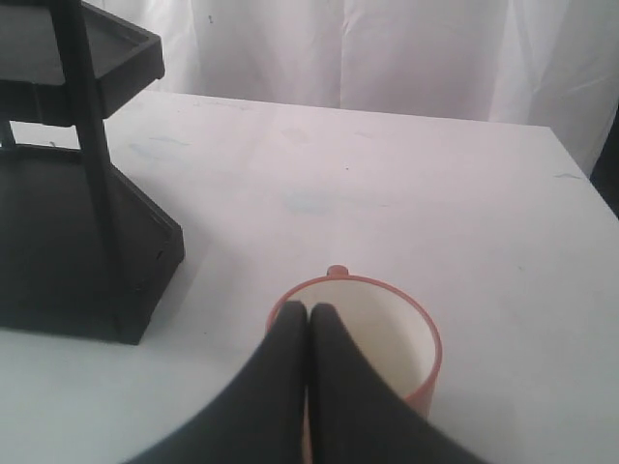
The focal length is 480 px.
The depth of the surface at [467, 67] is 67.2 centimetres.
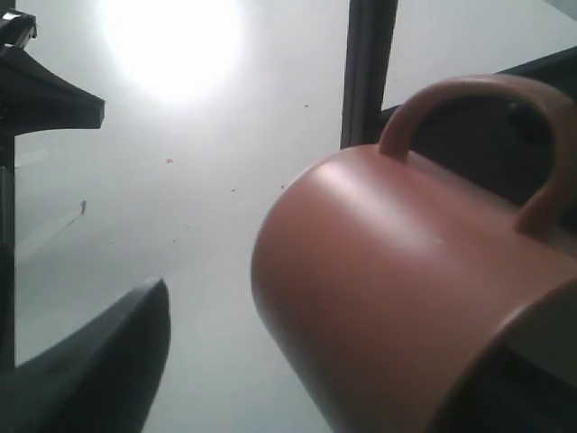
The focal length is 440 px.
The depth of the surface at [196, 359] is 32.2 centimetres.
